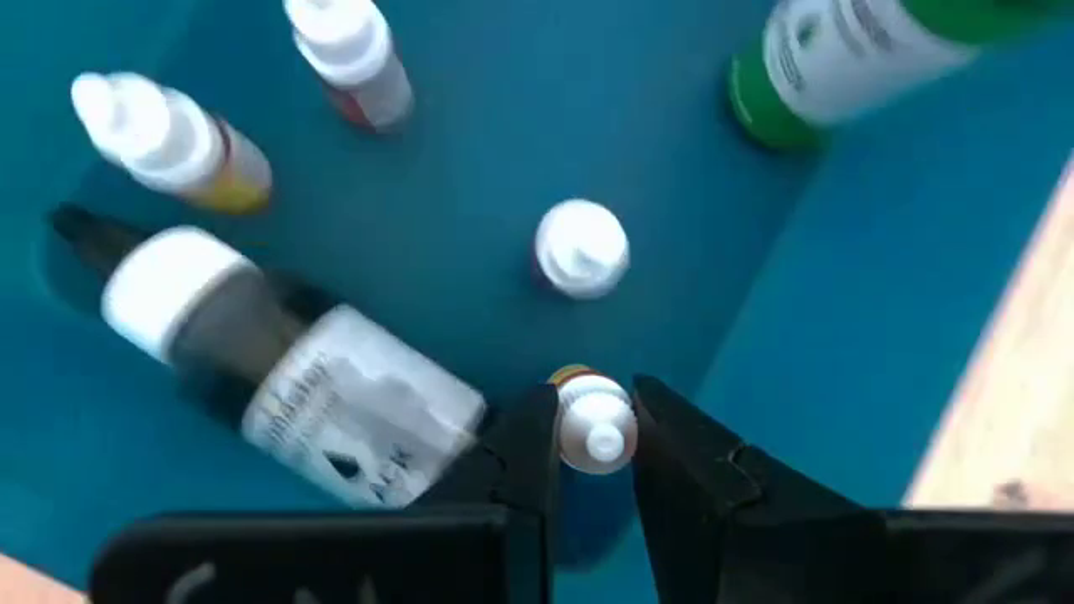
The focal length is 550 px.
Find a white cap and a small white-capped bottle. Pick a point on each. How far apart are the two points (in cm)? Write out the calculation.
White cap: pixel (170, 274), depth ~ 9.7 cm
Small white-capped bottle: pixel (180, 150), depth ~ 10.1 cm
Difference in the image plane ~ 2.3 cm
Depth difference = 10.1 - 9.7 = 0.4 cm
Total distance = sqrt(difference in the image plane**2 + depth difference**2) = sqrt(2.3**2 + 0.4**2) = 2.3 cm
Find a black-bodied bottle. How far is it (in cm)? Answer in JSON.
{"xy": [333, 396], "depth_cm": 10.0}
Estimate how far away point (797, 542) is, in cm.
4.8
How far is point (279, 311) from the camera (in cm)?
10.4
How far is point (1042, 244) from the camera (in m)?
0.160
